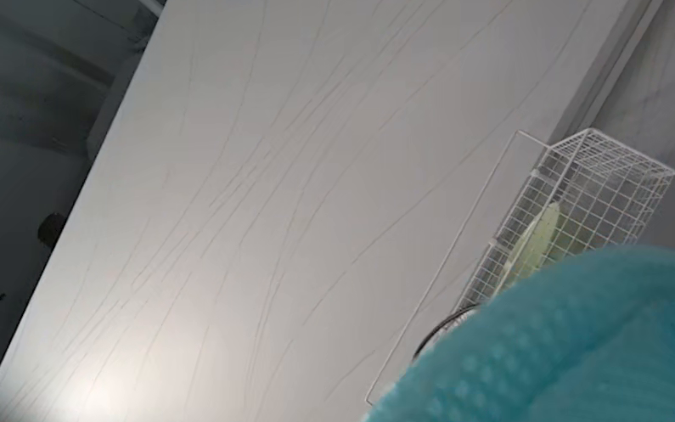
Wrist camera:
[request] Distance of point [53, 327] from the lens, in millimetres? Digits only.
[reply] 774
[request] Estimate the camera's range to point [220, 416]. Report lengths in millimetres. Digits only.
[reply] 749
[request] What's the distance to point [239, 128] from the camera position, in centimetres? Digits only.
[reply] 76.5
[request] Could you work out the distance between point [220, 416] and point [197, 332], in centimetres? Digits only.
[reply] 11.1
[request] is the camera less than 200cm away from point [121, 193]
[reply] Yes
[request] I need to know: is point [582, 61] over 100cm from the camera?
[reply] No
